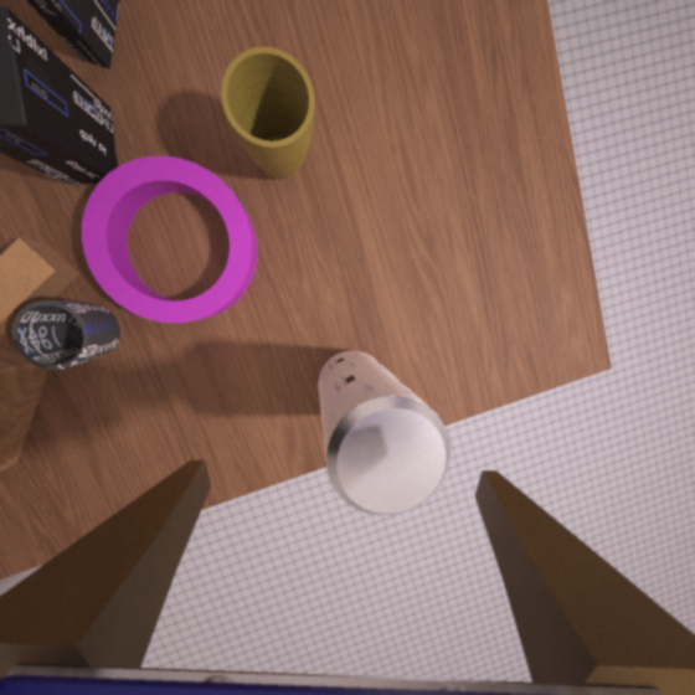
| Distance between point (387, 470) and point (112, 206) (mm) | 227 mm |
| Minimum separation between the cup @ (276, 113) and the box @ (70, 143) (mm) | 87 mm |
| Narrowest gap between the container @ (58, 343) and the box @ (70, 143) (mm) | 78 mm |
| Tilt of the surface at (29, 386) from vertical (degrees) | 0 deg |
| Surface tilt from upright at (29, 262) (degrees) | 90 deg |
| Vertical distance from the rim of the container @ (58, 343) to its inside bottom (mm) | 37 mm |
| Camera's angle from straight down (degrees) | 10 deg |
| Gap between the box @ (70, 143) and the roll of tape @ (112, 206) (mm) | 5 mm |
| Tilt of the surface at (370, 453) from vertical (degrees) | 90 deg |
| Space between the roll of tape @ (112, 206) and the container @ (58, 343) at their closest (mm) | 15 mm |
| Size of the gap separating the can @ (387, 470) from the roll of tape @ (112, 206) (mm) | 80 mm |
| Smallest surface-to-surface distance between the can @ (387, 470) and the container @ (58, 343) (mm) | 146 mm |
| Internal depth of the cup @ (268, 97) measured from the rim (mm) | 67 mm |
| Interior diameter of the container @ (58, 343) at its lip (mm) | 36 mm |
